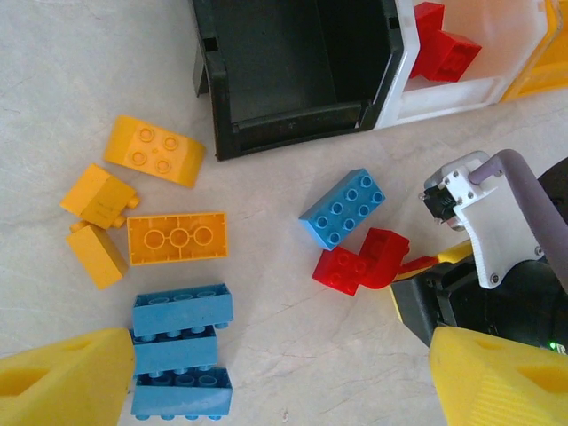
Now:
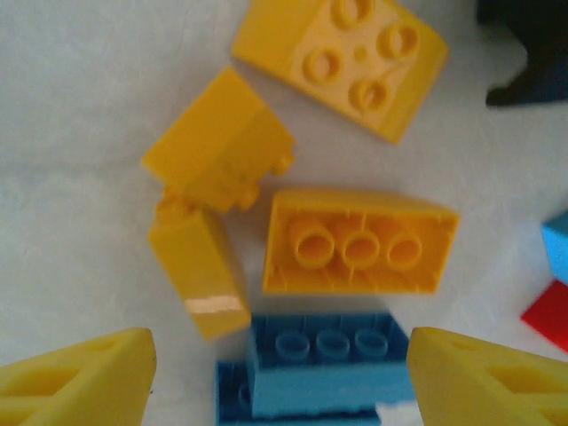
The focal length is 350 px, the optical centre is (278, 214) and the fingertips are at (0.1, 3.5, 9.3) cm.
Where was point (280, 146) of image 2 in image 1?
[127, 194]
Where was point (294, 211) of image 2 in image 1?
[138, 221]
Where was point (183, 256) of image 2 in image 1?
[83, 245]
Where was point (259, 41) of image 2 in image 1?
[112, 152]
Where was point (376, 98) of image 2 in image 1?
[167, 167]
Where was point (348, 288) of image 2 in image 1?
[177, 259]
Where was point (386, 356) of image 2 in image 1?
[212, 295]
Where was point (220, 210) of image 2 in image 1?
[104, 227]
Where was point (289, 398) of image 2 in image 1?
[154, 323]
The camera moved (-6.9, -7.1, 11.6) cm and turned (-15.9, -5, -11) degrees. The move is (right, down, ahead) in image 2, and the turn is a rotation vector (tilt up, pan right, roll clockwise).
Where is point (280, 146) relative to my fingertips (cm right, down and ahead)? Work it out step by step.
In image 1: (127, 194)
Lens distortion: small
Without the rotation = (127, 194) rotated by (15.9, 5, 11) degrees = (169, 68)
Parallax in x = 169 - 280 = -111 px
Pixels from centre = 169 - 278 = -109 px
Depth = (focal length · move right - pixels from centre · move ahead) / parallax = (350 · (-6.9) - (-109) · 11.6) / (-111) = (-2415 - (-1264.4)) / (-111) = -1150.6 / (-111) = 10.4 cm
Right of the camera = (x - centre x) · depth / focal length = (280 - 278) · 10.4 / 350 = 0.1 cm
Down from the camera = (y - centre y) · depth / focal length = (146 - 214) · 10.4 / 350 = -2.0 cm
Offset = (right, down, depth) - fingertips = (0.1, -2.0, 10.4) - (0.1, 3.5, 9.3) = (0.0, -5.5, 1.1) cm
Would closing now pinch that exact spot? no
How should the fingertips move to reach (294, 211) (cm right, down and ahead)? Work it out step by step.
In image 1: (138, 221)
Lens distortion: small
Without the rotation = (138, 221) rotated by (15.9, 5, 11) degrees = (178, 99)
Parallax in x = 178 - 294 = -116 px
Pixels from centre = 178 - 278 = -100 px
Depth = (focal length · move right - pixels from centre · move ahead) / parallax = (350 · (-6.9) - (-100) · 11.6) / (-116) = (-2415 - (-1160)) / (-116) = -1255 / (-116) = 10.8 cm
Right of the camera = (x - centre x) · depth / focal length = (294 - 278) · 10.8 / 350 = 0.5 cm
Down from the camera = (y - centre y) · depth / focal length = (211 - 214) · 10.8 / 350 = -0.1 cm
Offset = (right, down, depth) - fingertips = (0.5, -0.1, 10.8) - (0.1, 3.5, 9.3) = (0.4, -3.6, 1.5) cm
Would closing now pinch that exact spot? no
